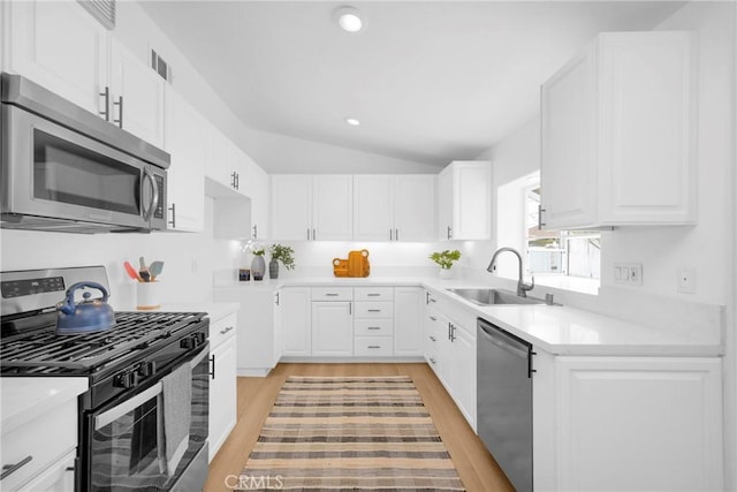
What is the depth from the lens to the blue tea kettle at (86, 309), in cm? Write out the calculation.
Edge pixels: (56, 319), (115, 319)
Actual size parallel to the image plane ≈ 23.0 cm
Size in pixels = 115 − 56 = 59 px
Focal length ≈ 380 px
Depth = focal length × actual size ÷ size in pixels = 380 × 23.0 ÷ 59 = 148.1 cm
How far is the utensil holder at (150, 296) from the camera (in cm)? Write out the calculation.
Edge pixels: (148, 282), (148, 310)
Actual size parallel to the image plane ≈ 16.0 cm
Size in pixels = 310 − 282 = 28 px
Depth = focal length × actual size ÷ size in pixels = 380 × 16.0 ÷ 28 = 217.1 cm
